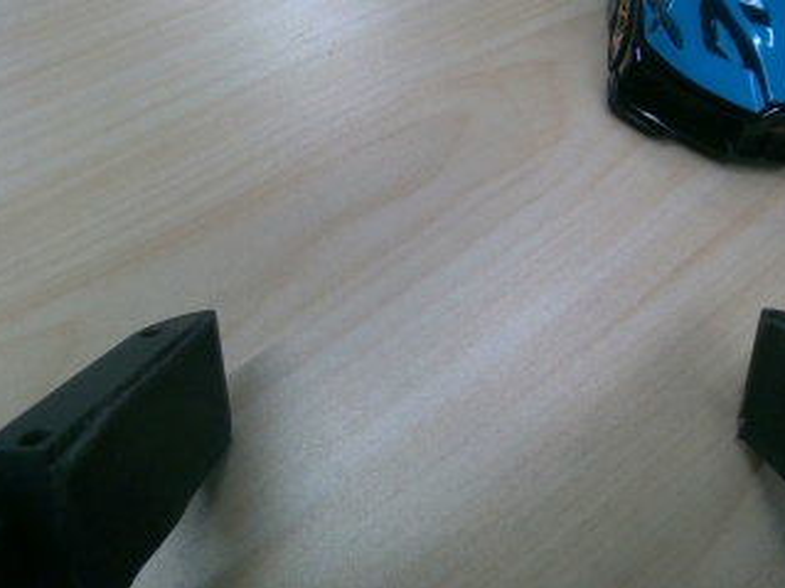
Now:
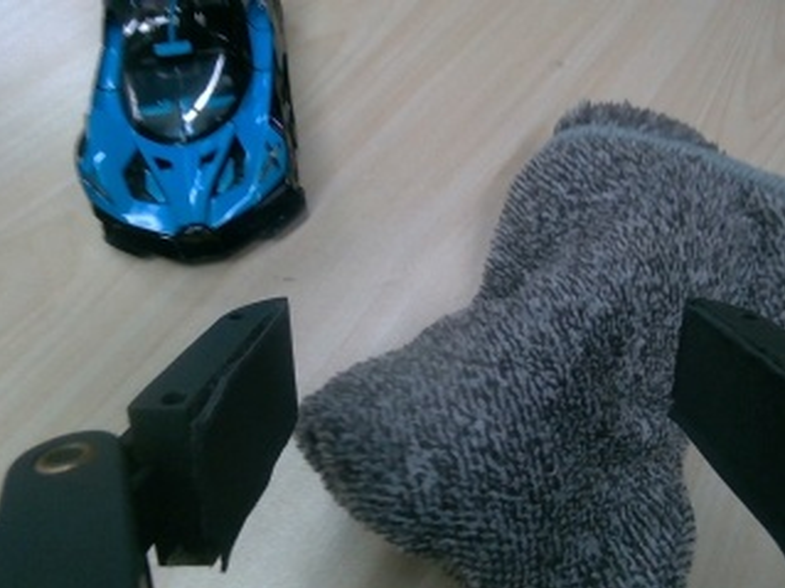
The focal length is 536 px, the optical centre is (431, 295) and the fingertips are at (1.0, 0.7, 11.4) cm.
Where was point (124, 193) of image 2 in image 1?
[696, 36]
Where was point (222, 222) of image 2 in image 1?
out of view
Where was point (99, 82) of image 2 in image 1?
out of view
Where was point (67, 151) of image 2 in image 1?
out of view
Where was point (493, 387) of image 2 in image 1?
out of view
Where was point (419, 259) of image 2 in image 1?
out of view
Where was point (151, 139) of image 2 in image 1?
out of view
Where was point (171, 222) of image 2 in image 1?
[753, 95]
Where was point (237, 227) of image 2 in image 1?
out of view
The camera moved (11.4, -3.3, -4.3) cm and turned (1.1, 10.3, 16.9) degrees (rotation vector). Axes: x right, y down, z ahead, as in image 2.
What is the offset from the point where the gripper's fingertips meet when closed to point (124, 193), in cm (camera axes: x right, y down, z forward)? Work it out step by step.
In image 1: (696, 36)
Lens distortion: small
Corrected for the turn = (696, 36) rotated by (-1.1, -10.3, -16.9) degrees = (507, 14)
Parallax in x = 507 - 124 = 383 px
Pixels from centre = 507 - 431 = 76 px
Depth = (focal length * move right - pixels from centre * move ahead) / parallax = (536 * 11.4 - 76 * (-4.3)) / 383 = (6110.4 - (-326.8)) / 383 = 6437.2 / 383 = 16.8 cm
Right of the camera = (x - centre x) * depth / focal length = (124 - 431) * 16.8 / 536 = -9.6 cm
Down from the camera = (y - centre y) * depth / focal length = (193 - 295) * 16.8 / 536 = -3.2 cm
From the fingertips = (right, down, depth) - fingertips = (-9.6, -3.2, 16.8) - (1.0, 0.7, 11.4) = (-10.6, -3.9, 5.4) cm
Between the fingers? no
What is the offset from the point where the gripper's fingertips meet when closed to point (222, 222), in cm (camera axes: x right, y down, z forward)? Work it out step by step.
In image 1: out of view, so can't triangulate
Estimated depth ~ 16.7 cm
Right of the camera = (x - centre x) * depth / focal length = (222 - 431) * 16.7 / 536 = -6.5 cm
Down from the camera = (y - centre y) * depth / focal length = (222 - 295) * 16.7 / 536 = -2.3 cm
From the fingertips = (right, down, depth) - fingertips = (-6.5, -2.3, 16.7) - (1.0, 0.7, 11.4) = (-7.5, -3.0, 5.3) cm
Between the fingers? no
